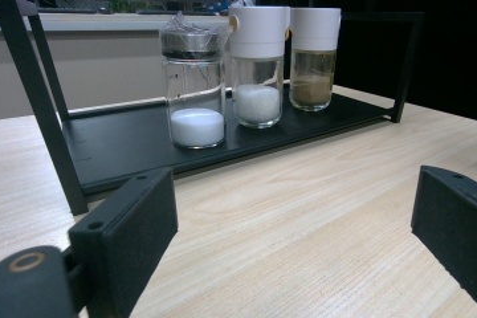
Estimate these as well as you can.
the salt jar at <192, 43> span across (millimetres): 52
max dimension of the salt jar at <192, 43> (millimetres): 111
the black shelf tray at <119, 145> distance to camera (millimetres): 290
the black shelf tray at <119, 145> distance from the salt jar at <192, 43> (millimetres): 130
